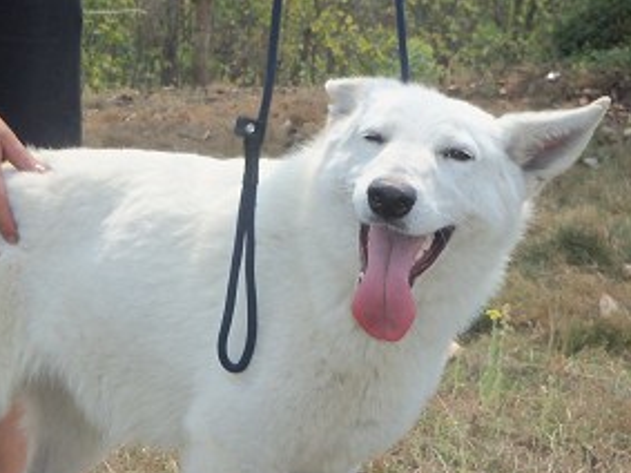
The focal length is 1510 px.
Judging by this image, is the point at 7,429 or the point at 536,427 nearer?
the point at 7,429

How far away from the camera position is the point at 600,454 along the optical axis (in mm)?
4055

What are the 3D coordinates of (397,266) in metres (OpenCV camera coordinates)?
(0.13, 0.05, 2.43)

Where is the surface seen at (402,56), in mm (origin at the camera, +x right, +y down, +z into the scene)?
(159, -330, 2813)

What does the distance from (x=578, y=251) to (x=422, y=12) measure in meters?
12.4

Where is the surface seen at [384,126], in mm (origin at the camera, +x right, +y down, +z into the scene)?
(115, -185, 2554)

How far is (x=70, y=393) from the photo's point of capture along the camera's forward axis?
2991mm

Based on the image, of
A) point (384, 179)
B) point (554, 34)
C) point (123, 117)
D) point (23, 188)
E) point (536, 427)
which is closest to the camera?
point (384, 179)

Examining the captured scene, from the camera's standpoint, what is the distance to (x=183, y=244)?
2721 mm

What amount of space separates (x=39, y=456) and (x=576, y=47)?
12.5 m

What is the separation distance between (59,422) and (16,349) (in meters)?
0.38

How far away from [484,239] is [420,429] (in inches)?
63.2

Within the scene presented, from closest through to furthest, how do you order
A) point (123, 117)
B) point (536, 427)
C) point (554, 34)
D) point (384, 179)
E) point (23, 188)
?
1. point (384, 179)
2. point (23, 188)
3. point (536, 427)
4. point (123, 117)
5. point (554, 34)

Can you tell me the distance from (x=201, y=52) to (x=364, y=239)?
12.8m

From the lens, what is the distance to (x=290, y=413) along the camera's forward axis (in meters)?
2.53

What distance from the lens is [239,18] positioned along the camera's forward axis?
17.0m

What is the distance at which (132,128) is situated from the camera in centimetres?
927

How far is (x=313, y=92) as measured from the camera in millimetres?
10413

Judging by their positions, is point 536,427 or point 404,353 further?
point 536,427

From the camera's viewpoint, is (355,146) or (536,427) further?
(536,427)

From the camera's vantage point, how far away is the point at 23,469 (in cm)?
328

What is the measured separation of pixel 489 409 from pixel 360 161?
1.91 meters

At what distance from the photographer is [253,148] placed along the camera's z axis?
2566 millimetres
